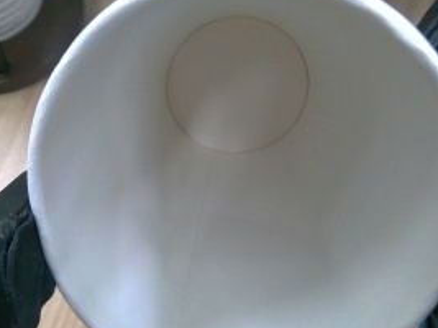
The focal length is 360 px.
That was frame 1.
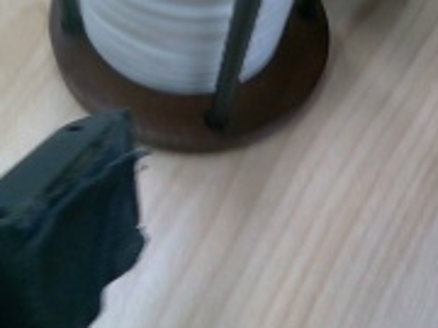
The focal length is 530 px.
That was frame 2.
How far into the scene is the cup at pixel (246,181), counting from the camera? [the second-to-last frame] The depth is 13.6 cm.
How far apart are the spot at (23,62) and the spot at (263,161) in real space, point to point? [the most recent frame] It's about 9.6 cm.
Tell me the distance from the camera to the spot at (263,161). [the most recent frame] Maybe 19.8 cm.
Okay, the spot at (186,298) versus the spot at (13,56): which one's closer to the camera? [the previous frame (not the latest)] It's the spot at (186,298).
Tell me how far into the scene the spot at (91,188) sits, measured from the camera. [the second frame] Maybe 8.1 cm.
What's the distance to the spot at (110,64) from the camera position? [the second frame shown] Looks like 19.4 cm.
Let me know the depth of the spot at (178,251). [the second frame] I'd estimate 18.3 cm.
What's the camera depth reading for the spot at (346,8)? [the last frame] I'd estimate 23.2 cm.
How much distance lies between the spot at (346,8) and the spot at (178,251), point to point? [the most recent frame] I get 13.2 cm.
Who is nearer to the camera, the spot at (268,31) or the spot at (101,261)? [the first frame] The spot at (101,261) is closer.
